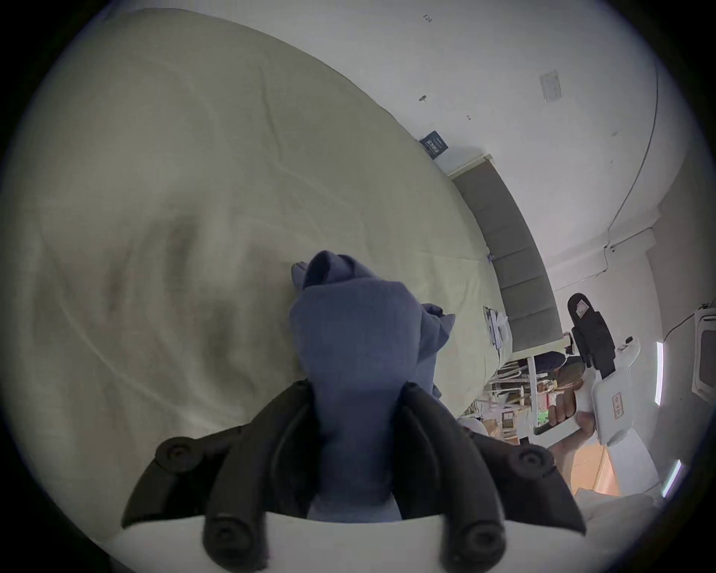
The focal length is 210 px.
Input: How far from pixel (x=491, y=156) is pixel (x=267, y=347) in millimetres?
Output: 1555
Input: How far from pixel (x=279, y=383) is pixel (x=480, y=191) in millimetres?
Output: 1354
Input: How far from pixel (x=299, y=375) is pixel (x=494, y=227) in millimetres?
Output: 1203
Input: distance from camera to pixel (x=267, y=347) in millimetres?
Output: 131
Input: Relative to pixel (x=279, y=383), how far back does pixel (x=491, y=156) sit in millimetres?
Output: 889
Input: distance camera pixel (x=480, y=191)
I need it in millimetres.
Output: 1036
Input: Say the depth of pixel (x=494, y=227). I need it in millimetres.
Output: 970
